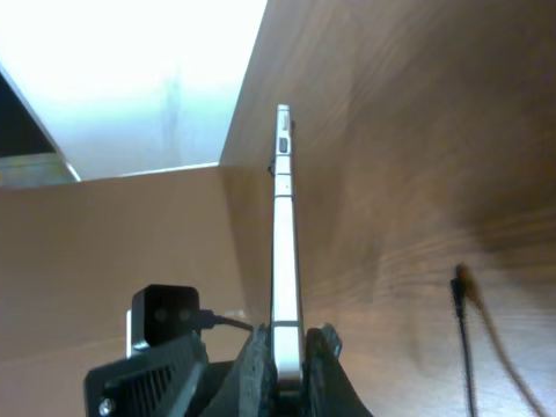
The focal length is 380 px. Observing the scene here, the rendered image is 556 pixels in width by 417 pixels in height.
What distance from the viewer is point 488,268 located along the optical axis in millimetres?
224

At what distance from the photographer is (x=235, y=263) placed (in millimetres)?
1012

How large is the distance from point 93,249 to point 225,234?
0.325m

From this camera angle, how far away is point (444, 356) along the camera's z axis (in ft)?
0.898

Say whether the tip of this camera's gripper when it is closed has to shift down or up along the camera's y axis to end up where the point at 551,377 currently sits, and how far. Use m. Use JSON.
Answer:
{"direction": "down", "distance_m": 0.056}

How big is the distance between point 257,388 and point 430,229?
237 mm

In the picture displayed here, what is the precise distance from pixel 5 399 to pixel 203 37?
856 mm

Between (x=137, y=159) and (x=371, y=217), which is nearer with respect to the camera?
(x=371, y=217)

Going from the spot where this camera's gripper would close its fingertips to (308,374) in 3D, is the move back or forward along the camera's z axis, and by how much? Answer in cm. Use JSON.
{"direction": "back", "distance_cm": 2.6}

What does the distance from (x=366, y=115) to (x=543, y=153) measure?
0.551 feet

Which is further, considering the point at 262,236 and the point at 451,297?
the point at 262,236

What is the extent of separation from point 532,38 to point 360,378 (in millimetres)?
360

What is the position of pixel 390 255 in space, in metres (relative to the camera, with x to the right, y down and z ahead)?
(0.099, 0.041, 0.324)

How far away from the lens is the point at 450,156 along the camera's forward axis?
24.2cm

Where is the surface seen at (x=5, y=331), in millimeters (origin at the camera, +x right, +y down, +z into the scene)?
(-606, 275, 859)

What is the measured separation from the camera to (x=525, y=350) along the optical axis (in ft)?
0.679

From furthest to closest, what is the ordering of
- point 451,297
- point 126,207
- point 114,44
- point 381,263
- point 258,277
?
point 126,207 → point 258,277 → point 114,44 → point 381,263 → point 451,297

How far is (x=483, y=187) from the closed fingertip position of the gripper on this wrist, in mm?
179

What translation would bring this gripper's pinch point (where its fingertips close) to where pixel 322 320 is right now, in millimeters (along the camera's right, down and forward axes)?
(55, 113, 398)

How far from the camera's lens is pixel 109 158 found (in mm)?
923

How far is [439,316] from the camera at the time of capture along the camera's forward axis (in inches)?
10.75

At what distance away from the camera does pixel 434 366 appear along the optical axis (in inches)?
11.26

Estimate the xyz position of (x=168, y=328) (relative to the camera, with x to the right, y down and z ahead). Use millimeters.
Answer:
(-77, 84, 268)

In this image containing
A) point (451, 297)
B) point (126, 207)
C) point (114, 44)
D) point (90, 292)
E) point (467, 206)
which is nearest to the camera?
point (467, 206)

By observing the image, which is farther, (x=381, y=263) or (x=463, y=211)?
(x=381, y=263)

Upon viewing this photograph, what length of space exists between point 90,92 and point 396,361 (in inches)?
25.00

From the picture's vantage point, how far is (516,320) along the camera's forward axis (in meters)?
0.210
